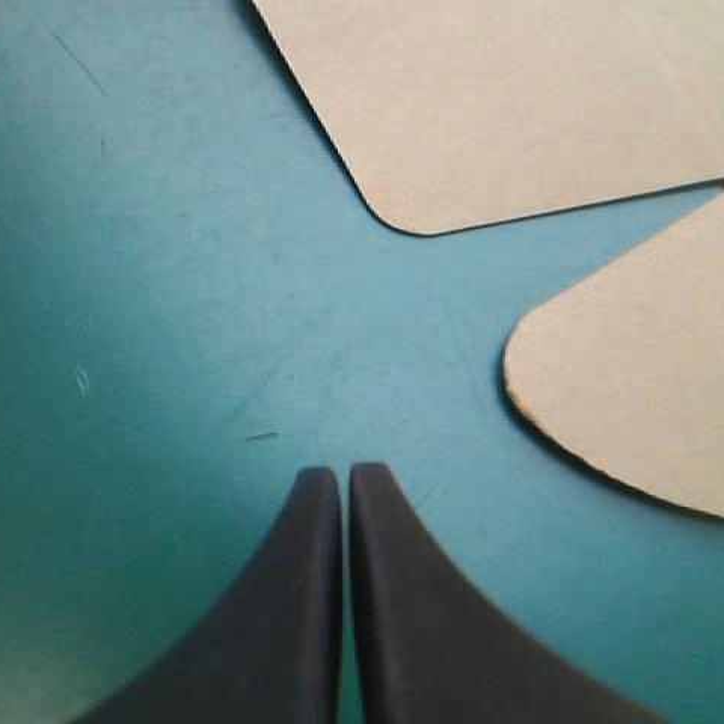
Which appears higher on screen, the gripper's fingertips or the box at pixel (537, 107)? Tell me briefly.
The box at pixel (537, 107) is higher in the image.
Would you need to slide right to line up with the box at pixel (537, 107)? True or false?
True.
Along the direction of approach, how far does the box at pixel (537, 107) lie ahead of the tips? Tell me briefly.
Around 13.7 centimeters forward.
